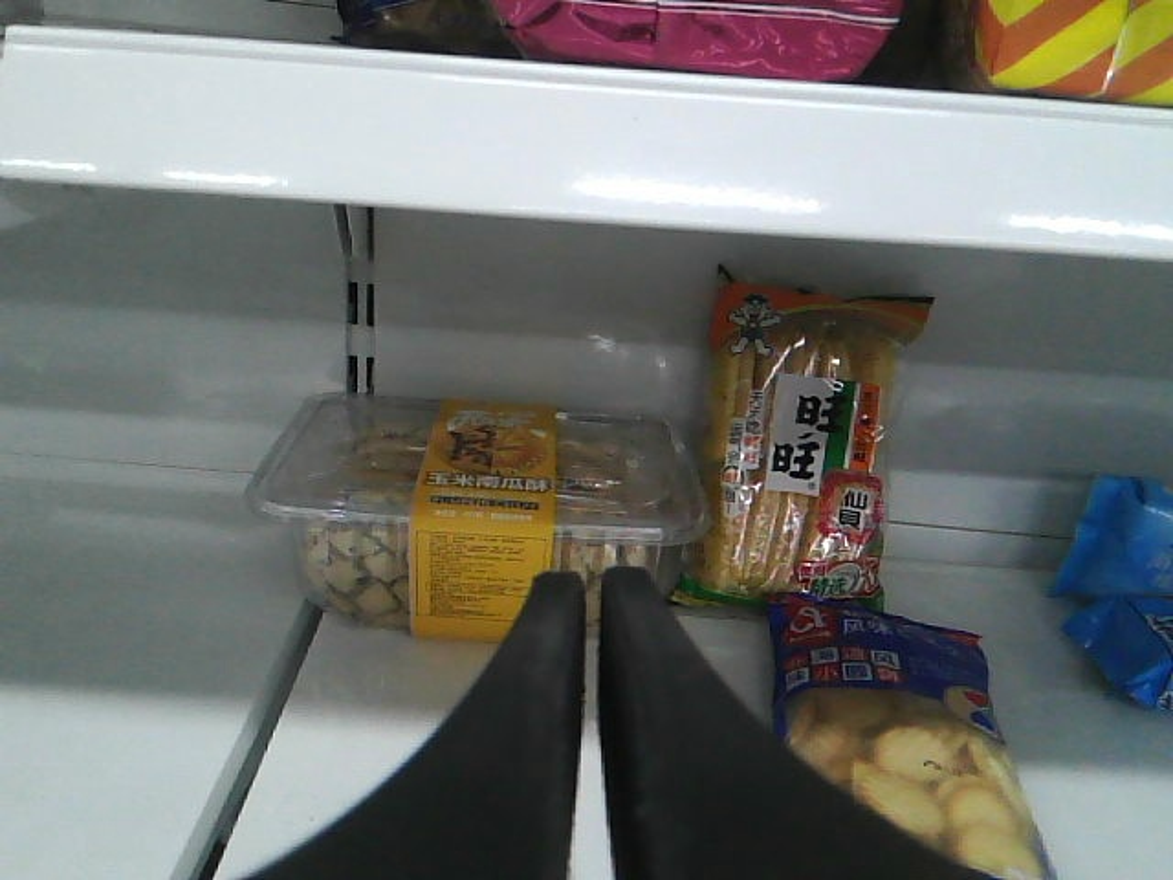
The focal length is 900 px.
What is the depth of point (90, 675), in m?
0.459
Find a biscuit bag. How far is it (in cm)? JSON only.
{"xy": [800, 362], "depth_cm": 53.5}
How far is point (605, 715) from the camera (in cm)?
10.4
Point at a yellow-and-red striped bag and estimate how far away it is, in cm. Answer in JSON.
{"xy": [1106, 50], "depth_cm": 22.4}
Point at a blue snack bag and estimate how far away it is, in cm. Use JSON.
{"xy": [1122, 550], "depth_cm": 54.9}
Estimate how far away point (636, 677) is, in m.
0.088
